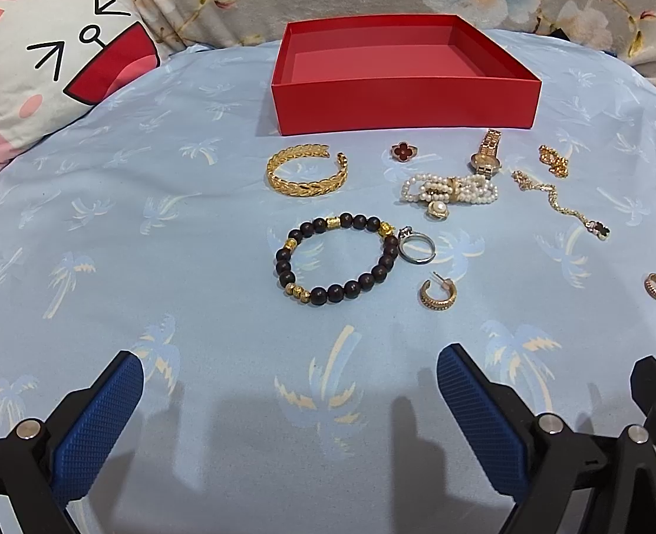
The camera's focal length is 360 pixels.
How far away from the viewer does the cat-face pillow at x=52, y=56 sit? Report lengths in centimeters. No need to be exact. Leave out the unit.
35
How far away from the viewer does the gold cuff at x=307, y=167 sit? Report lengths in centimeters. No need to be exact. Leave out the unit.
26
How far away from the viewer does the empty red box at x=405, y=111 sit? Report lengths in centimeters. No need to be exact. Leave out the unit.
28
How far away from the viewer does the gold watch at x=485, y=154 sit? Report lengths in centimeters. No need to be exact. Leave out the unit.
24
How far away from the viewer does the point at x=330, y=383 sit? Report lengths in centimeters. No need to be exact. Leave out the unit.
14
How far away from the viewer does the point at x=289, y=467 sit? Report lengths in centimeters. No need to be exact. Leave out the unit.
12
